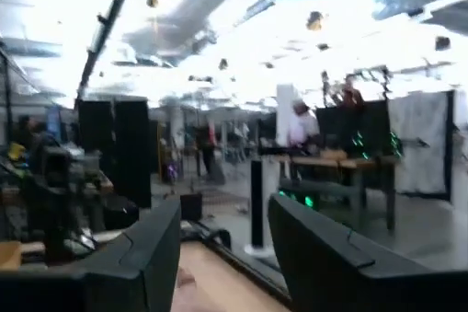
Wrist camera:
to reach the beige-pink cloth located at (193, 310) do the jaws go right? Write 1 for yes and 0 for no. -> 0
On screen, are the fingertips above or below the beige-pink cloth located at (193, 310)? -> above
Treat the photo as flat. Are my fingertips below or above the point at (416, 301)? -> above
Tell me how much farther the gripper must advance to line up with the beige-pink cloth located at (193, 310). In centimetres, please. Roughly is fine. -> 26 cm
